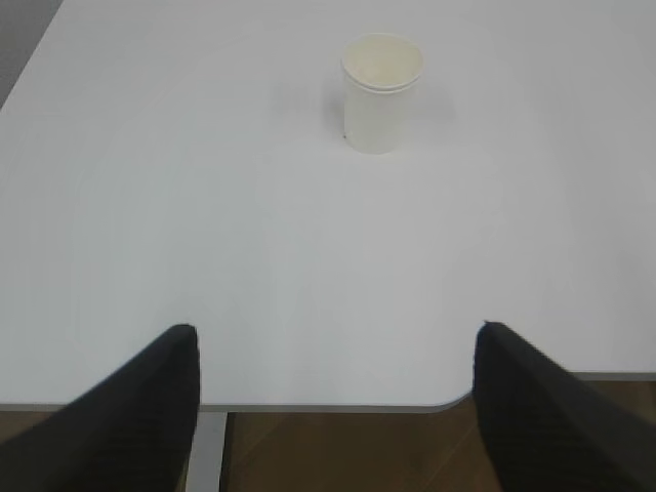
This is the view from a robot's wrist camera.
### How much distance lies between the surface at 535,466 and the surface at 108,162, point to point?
17.4 inches

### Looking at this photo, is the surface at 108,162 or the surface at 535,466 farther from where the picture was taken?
the surface at 108,162

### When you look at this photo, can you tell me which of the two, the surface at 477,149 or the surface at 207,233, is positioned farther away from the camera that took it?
the surface at 477,149

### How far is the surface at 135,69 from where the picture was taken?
20.7 inches

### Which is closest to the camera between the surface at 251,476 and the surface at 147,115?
the surface at 147,115

